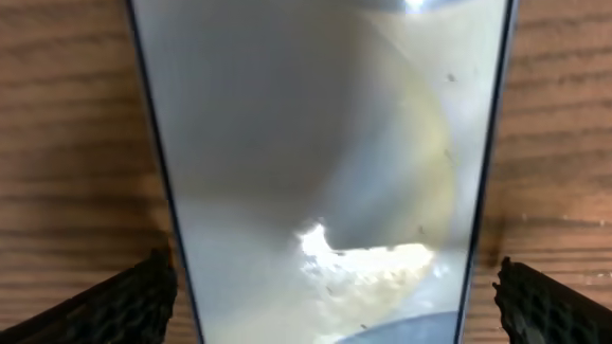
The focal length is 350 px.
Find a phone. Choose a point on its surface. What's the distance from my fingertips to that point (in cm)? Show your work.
Where the fingertips would meet: at (335, 276), depth ~ 9.5 cm
Phone: at (322, 65), depth ~ 7.5 cm
Ahead = object depth - fingertip depth = 7.5 - 9.5 = -2.0 cm
Right of the fingertips ~ -0.3 cm
Down from the fingertips ~ -5.3 cm
Straight-line distance = sqrt(ahead**2 + right**2 + down**2) = sqrt((-2.0)**2 + (-0.3)**2 + (-5.3)**2) = 5.7 cm
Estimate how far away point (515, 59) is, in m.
0.080
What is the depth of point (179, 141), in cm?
8.2
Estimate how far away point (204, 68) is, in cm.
7.5
